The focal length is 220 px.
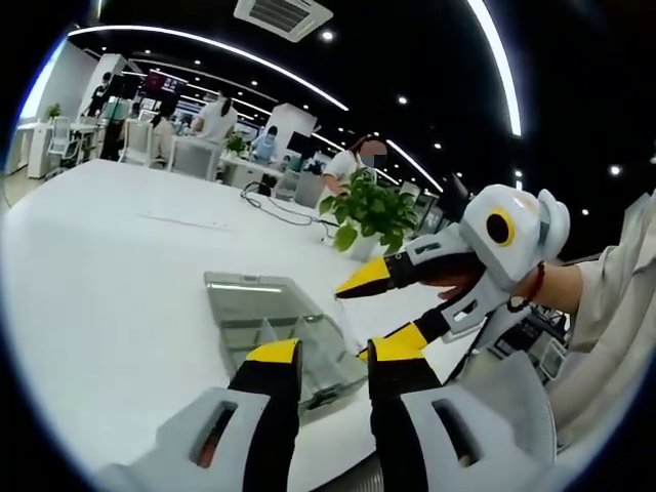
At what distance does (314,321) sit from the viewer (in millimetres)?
294

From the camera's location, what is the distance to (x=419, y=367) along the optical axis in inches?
2.94

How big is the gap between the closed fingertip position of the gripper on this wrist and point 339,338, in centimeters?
17.6

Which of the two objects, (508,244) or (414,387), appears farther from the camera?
(508,244)

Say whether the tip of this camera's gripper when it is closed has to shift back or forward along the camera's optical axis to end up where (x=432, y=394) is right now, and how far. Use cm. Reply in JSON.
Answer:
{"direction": "back", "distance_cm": 6.0}

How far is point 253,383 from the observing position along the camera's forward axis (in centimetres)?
6.6

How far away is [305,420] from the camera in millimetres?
172

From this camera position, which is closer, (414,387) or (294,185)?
(414,387)

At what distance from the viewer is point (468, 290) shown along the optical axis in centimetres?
14.7

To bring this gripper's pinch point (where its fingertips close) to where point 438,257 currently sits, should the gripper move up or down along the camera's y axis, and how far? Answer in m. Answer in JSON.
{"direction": "up", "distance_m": 0.047}

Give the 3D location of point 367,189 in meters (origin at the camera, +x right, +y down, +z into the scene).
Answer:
(0.120, -0.196, 0.736)

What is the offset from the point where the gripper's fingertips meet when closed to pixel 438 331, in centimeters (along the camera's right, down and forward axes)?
(7.2, 0.4, 1.8)

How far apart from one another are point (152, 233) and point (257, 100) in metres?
6.317

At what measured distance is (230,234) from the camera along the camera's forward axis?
1.695ft

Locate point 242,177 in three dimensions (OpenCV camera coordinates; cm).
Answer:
(-119.7, -88.1, 257.3)

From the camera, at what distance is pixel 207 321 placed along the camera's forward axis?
0.788 feet

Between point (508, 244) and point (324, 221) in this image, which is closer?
point (508, 244)

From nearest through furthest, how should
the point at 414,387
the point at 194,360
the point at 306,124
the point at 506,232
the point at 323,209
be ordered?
the point at 414,387, the point at 506,232, the point at 194,360, the point at 323,209, the point at 306,124

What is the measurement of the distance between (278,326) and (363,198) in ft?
1.840

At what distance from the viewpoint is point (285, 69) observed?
3.239 m

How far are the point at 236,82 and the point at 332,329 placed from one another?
19.544ft

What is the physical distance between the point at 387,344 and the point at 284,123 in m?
5.911

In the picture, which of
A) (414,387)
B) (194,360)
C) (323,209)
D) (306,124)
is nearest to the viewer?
(414,387)

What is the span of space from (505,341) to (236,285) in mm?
3093

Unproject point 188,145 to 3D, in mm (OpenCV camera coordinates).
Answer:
(-1184, -813, 1330)

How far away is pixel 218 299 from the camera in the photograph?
25.4 centimetres

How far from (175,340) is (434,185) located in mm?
6439
